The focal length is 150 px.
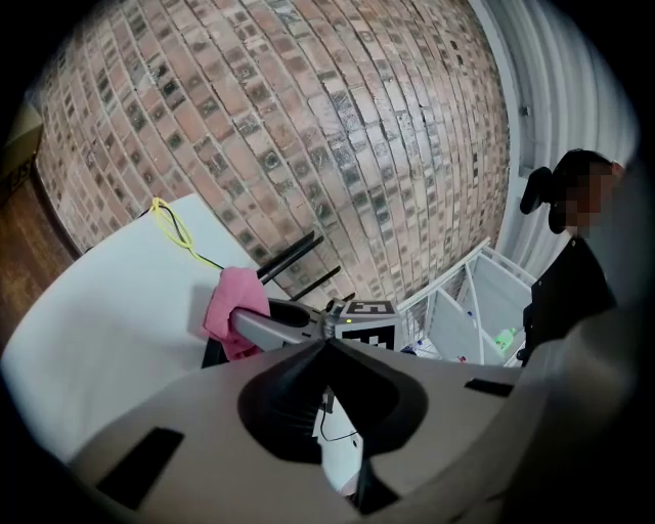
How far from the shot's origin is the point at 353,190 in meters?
0.457

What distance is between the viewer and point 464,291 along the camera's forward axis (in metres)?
1.119

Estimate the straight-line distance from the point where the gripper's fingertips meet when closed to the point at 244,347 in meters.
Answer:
0.139

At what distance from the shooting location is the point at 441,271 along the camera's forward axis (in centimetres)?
86.4

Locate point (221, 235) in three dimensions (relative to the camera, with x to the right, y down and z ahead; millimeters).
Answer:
(-283, -65, 370)

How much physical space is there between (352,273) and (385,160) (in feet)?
1.446

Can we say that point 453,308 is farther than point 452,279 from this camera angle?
No

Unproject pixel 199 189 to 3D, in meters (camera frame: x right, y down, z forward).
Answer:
(-0.344, -0.190, 0.328)

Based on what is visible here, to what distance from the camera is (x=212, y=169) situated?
1.034 ft

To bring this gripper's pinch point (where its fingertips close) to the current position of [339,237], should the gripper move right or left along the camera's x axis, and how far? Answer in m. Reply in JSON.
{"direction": "right", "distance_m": 0.037}

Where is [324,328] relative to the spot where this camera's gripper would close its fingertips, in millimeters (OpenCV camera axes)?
(-9, 24, 57)

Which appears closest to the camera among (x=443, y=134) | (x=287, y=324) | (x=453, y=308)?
(x=287, y=324)

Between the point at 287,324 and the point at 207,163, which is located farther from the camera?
the point at 207,163

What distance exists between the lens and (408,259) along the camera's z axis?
70.0 cm

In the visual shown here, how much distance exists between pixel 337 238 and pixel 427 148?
0.479 m

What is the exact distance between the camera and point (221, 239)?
36.1 cm

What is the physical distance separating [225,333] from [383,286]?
72.0cm

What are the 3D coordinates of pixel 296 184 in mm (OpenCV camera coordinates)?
(-84, -211, 404)

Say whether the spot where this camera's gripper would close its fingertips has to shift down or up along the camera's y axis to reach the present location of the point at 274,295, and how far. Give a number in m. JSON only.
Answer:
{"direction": "down", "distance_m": 0.064}

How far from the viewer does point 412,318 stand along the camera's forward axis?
1106 millimetres

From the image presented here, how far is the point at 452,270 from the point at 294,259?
3.240 ft

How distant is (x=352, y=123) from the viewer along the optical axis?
13.68 inches

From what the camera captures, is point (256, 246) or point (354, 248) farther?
point (354, 248)

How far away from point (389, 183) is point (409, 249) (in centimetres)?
33.3

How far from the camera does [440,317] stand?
3.094 feet

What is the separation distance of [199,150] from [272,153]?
0.197m

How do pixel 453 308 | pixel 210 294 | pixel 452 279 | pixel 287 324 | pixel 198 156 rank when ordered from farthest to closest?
pixel 452 279 > pixel 453 308 > pixel 198 156 > pixel 210 294 > pixel 287 324
